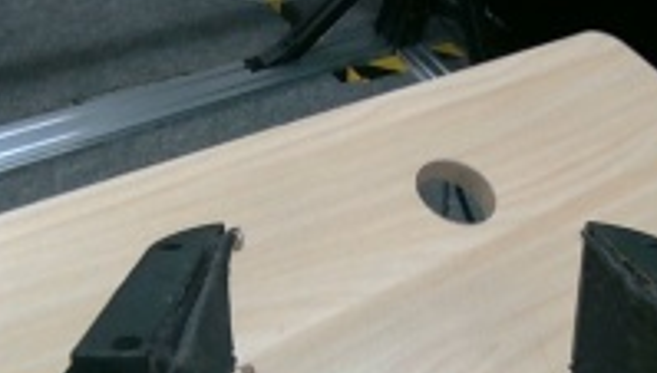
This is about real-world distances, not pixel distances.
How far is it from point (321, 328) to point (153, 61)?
112.1cm

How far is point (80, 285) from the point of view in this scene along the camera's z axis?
321 millimetres

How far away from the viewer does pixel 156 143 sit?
1230 millimetres

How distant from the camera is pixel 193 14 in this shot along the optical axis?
1481mm

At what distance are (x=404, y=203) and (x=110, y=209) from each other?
0.156m

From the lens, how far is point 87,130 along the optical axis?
1.194m

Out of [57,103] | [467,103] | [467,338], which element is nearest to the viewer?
[467,338]

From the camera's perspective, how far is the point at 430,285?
0.366 metres

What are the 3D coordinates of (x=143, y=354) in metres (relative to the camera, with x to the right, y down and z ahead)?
(-0.017, 0.016, 0.068)

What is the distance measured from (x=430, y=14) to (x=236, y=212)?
1316 mm

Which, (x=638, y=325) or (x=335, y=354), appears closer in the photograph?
(x=638, y=325)

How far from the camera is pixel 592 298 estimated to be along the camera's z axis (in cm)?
10.0

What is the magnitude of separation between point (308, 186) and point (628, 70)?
0.303 m

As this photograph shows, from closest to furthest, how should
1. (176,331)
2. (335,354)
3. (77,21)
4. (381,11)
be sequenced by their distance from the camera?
(176,331)
(335,354)
(77,21)
(381,11)

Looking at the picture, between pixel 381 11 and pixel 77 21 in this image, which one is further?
pixel 381 11

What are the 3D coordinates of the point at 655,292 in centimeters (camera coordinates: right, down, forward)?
(3.9, 1.3, 8.4)

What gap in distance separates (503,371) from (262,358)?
0.384 ft

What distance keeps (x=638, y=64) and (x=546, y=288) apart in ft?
0.874

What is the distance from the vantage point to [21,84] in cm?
124.7

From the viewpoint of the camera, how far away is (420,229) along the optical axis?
39.1cm

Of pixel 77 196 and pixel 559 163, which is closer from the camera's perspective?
pixel 77 196

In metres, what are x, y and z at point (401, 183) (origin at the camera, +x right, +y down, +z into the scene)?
(0.042, -0.001, 0.411)

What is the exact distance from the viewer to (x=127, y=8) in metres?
1.445
